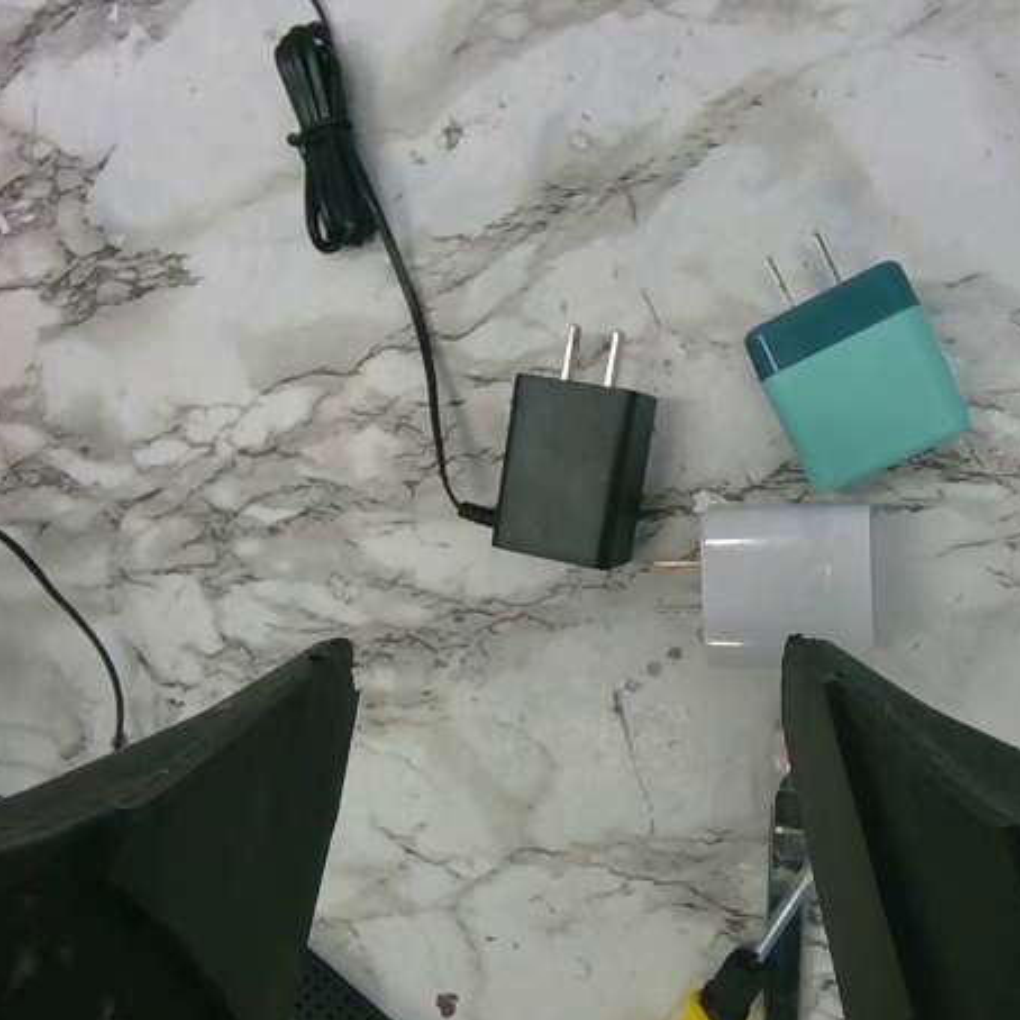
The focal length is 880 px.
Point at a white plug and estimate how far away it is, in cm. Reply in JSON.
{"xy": [789, 578], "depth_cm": 21.6}
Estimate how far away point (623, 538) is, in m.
0.244
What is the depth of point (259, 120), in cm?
28.3
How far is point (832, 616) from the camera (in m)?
0.214
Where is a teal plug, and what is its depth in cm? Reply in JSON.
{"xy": [857, 376], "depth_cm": 20.8}
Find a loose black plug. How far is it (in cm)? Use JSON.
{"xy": [578, 468], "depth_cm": 23.3}
